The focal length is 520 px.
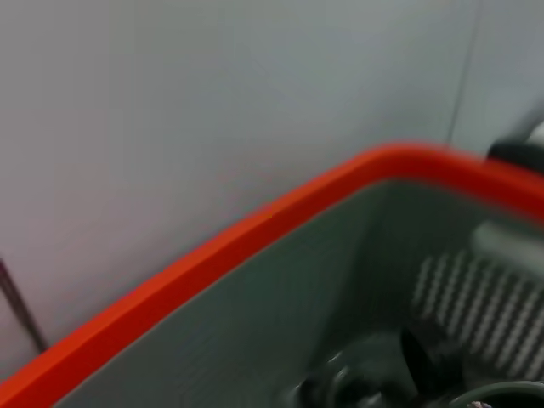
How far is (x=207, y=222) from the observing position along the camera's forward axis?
0.30 meters

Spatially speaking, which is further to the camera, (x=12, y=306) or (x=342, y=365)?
(x=342, y=365)

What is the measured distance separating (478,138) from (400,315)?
251 millimetres

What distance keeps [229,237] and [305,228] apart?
6.4 centimetres

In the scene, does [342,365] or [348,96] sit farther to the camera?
[342,365]

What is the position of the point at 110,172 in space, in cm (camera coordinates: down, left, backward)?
(-1.5, 6.9, -23.2)

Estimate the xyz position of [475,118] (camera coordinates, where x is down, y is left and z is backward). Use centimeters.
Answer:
(-9.1, -21.4, -53.5)

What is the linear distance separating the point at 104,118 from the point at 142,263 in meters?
0.09

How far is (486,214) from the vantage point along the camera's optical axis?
330 mm

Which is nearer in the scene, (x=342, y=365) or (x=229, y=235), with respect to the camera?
(x=229, y=235)

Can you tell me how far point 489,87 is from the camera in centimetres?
52.9

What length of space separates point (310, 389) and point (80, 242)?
0.21m

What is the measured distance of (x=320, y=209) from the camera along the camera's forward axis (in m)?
0.33

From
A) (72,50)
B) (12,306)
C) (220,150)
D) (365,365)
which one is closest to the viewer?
(72,50)

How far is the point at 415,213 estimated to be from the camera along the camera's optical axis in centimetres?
35.8

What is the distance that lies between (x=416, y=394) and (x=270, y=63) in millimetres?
250

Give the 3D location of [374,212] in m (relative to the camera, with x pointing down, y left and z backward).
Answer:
(0.004, -0.075, -0.362)

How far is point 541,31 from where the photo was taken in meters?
0.58

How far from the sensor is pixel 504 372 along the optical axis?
1.239 feet

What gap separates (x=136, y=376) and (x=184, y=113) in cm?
13.2

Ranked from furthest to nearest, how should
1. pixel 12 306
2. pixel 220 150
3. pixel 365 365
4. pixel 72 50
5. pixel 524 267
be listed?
pixel 365 365 → pixel 524 267 → pixel 220 150 → pixel 12 306 → pixel 72 50

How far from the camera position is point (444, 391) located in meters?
0.35

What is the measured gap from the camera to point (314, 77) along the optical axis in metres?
0.30
